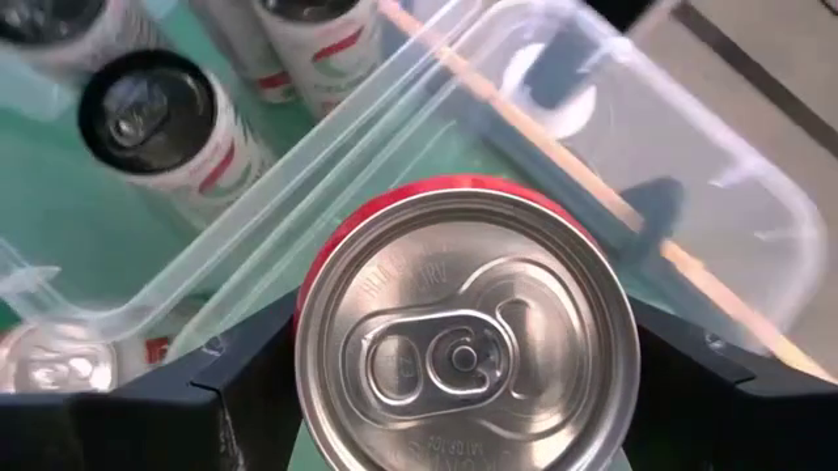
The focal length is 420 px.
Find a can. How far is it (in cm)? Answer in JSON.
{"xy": [466, 360], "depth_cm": 7.4}
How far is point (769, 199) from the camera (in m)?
0.20
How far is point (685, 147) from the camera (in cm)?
21.2
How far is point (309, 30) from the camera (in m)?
0.18
